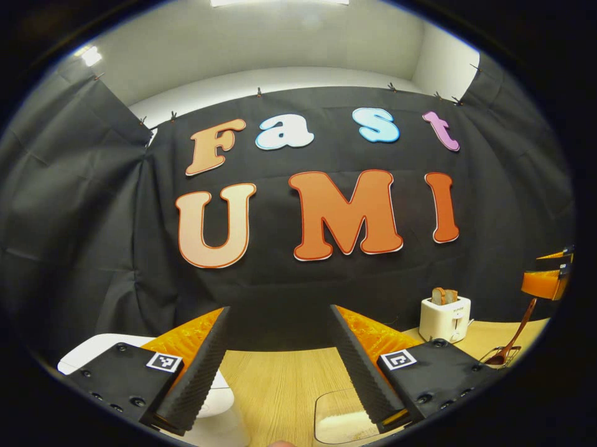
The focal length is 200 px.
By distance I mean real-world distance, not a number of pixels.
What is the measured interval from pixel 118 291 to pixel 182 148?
30.35 inches

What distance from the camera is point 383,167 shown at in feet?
1.96

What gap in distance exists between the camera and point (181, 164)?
2.388 ft

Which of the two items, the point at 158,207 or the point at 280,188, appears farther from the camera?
the point at 158,207

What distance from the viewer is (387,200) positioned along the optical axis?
56.2cm

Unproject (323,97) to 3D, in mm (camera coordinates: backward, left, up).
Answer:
(-736, -132, 650)

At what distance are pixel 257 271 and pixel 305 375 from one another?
35.7 centimetres

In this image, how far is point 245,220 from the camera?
1.879ft

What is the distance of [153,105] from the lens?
924 millimetres

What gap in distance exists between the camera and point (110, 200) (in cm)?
54.4

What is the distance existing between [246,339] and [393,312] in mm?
458

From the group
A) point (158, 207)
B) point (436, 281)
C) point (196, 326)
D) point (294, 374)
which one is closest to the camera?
point (196, 326)

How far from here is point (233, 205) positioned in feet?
1.96

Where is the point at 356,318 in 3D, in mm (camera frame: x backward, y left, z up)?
(-122, -42, -75)

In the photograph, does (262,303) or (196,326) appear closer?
(196,326)

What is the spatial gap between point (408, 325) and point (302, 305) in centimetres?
36.2

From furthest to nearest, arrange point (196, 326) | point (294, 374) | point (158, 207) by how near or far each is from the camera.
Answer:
1. point (158, 207)
2. point (294, 374)
3. point (196, 326)

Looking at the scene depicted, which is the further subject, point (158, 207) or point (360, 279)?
point (158, 207)

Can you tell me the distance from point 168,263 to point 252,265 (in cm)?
37.5

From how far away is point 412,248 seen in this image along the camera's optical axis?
20.64 inches

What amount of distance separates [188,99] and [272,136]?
846 mm

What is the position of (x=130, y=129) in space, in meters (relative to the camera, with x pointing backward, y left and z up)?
(-0.711, 0.945, 0.638)

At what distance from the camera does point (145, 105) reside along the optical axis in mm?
924
